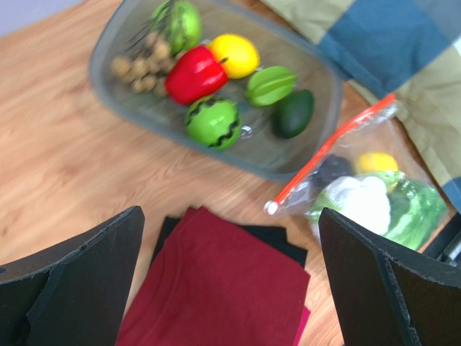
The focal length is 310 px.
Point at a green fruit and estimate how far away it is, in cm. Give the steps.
Location: (212, 117)
Opposite edges: (186, 114), (240, 128)
Size in the image = sqrt((240 - 186)^2 + (128 - 114)^2) = 56 px
Real size: about 8.0 cm
Depth = focal length * real size / size in the image = 310 * 8.0 / 56 = 44.3 cm
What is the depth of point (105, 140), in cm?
47.8
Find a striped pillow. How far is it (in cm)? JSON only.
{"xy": [442, 52], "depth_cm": 49.1}
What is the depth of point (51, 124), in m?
0.466
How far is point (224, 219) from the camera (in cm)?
46.1
